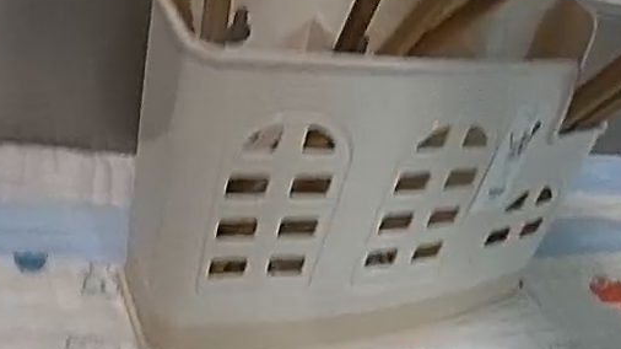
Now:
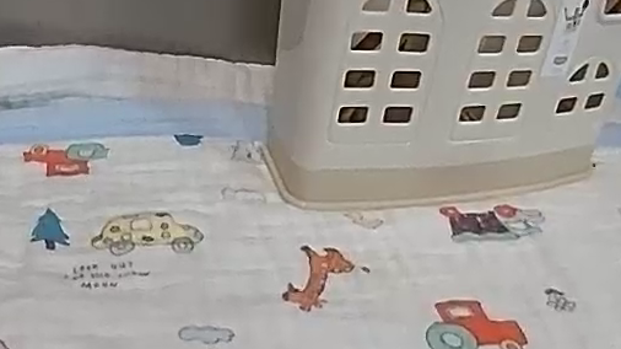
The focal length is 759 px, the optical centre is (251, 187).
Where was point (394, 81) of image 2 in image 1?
[282, 228]
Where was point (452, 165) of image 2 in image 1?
[352, 312]
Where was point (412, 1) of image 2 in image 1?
[311, 137]
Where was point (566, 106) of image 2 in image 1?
[497, 237]
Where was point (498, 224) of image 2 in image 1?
out of view
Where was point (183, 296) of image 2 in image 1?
out of view
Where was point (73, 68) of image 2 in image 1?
out of view
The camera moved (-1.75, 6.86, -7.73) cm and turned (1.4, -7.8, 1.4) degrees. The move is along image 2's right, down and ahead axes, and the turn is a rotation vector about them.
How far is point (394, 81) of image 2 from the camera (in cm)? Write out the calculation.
Same point in image 1: (282, 228)
Lens distortion: small
With the camera's turn undone = (282, 228) rotated by (-1.4, 7.8, -1.4) degrees = (388, 245)
Parallax in y = 245 − 81 = 164 px
Pixels from centre = 245 − 187 = 58 px
Depth = (focal length × move down − pixels from centre × move ahead) ÷ parallax = (759 × 6.86 − 58 × (-7.73)) ÷ 164 = (5206.74 − (-448.34)) ÷ 164 = 5655.08 ÷ 164 = 34.5 cm
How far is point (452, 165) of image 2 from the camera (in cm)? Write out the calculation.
Same point in image 1: (352, 312)
Lens distortion: small
With the camera's turn undone = (352, 312) rotated by (-1.4, 7.8, -1.4) degrees = (464, 331)
Parallax in y = 331 − 165 = 166 px
Pixels from centre = 331 − 187 = 144 px
Depth = (focal length × move down − pixels from centre × move ahead) ÷ parallax = (759 × 6.86 − 144 × (-7.73)) ÷ 166 = (5206.74 − (-1113.12)) ÷ 166 = 6319.86 ÷ 166 = 38.1 cm
